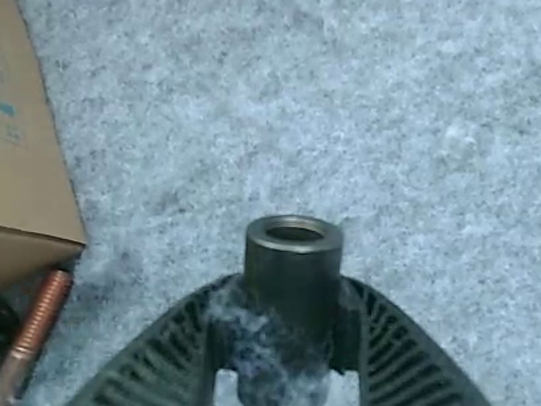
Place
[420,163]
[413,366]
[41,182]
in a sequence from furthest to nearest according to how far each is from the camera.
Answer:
[41,182]
[420,163]
[413,366]

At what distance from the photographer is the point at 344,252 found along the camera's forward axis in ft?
0.601

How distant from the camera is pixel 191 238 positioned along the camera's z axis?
20.2 centimetres

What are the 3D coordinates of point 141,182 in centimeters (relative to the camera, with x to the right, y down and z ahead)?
(-4.5, -0.7, 21.2)

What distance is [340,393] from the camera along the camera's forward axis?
0.579ft

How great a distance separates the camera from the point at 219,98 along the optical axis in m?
0.208

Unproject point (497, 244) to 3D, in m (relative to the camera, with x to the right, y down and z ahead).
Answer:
(0.066, 0.012, 0.169)

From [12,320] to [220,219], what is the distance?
0.081 meters

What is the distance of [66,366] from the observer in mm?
208

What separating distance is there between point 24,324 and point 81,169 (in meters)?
0.056

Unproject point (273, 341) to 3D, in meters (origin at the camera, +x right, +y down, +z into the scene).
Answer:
(0.001, 0.025, 0.110)

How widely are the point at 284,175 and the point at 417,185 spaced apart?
1.70 inches

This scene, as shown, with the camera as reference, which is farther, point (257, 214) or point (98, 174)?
point (98, 174)

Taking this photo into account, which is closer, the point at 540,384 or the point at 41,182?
the point at 540,384

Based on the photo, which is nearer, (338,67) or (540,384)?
(540,384)

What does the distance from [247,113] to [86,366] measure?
0.099 meters

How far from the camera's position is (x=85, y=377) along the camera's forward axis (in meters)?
0.206

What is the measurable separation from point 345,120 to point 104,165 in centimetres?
8.9

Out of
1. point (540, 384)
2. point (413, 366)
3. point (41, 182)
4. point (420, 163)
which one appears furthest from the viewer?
point (41, 182)

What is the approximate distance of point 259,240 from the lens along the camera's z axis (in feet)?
0.360

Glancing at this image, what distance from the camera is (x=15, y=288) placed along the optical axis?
0.221m

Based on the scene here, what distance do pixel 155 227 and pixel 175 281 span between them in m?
0.020

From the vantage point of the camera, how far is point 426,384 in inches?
3.67
